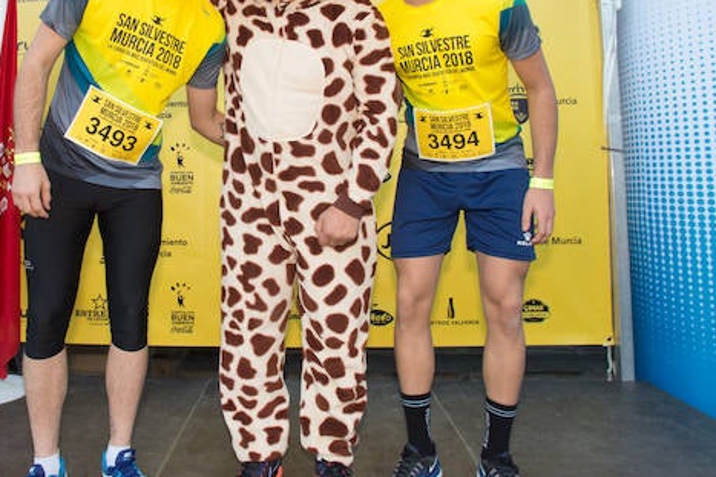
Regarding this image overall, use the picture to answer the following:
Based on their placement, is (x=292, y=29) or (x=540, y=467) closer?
(x=292, y=29)

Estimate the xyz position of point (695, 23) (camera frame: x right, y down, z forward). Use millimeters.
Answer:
(1656, -1110, 2992)

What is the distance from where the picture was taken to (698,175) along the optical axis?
10.2 ft

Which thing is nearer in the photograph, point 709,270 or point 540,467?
point 540,467

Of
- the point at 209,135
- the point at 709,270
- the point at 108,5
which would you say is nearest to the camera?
the point at 108,5

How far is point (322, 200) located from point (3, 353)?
1637 millimetres

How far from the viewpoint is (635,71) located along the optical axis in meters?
3.24

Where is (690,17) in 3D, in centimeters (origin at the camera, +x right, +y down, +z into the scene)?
(164, -115, 300)

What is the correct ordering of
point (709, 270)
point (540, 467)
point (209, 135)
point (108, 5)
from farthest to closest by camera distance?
point (709, 270), point (540, 467), point (209, 135), point (108, 5)

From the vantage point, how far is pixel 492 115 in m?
2.04

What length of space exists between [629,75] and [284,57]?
2355 mm

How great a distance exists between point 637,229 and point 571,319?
614mm

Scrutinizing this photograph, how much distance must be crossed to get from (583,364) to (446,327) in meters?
1.01

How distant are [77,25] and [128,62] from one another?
20cm

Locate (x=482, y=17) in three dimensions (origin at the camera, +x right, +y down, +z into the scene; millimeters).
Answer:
(414, -772, 1920)

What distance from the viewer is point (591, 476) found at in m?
2.44

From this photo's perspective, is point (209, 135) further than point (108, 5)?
Yes

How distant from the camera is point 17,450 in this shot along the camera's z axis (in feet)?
7.43

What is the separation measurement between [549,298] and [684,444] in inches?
34.5

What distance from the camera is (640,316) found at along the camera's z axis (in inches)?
137

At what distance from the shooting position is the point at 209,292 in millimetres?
3174

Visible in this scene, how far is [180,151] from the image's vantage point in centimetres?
308

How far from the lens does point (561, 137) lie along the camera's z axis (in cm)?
332
